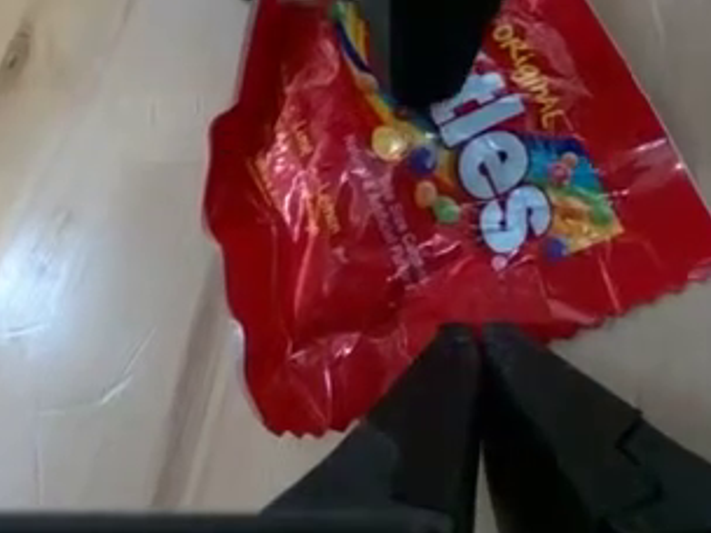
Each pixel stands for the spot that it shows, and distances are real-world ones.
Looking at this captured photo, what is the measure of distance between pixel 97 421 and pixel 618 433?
0.263 ft

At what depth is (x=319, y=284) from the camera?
0.348ft

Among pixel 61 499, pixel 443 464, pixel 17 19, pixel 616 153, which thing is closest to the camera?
pixel 443 464

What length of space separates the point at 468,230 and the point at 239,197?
0.115 ft

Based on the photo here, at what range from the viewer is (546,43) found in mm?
104

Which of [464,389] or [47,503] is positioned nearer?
[464,389]

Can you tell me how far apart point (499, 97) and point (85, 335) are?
74 mm

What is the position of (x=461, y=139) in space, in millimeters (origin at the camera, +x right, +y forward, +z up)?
(15, 105, 18)

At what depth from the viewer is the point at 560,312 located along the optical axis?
96 millimetres

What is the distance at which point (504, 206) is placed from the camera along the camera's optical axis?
0.10m

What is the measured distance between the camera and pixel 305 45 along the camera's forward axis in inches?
4.65

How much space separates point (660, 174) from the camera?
9.5 cm

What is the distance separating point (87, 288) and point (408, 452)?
7.7 cm

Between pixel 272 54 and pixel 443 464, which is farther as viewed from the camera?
pixel 272 54

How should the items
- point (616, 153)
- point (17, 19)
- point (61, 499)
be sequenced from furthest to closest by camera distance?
point (17, 19) → point (61, 499) → point (616, 153)

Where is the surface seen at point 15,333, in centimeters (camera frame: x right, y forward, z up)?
(-5.6, 13.0, -1.1)

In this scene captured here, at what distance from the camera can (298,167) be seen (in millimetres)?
113

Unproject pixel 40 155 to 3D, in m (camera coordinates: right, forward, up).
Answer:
(-0.056, 0.139, 0.020)

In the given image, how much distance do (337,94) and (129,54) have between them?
0.05 metres

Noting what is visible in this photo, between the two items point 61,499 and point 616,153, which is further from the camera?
point 61,499

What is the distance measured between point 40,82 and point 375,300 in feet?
0.27

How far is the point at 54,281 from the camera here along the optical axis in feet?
0.43

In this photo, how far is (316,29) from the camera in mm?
118
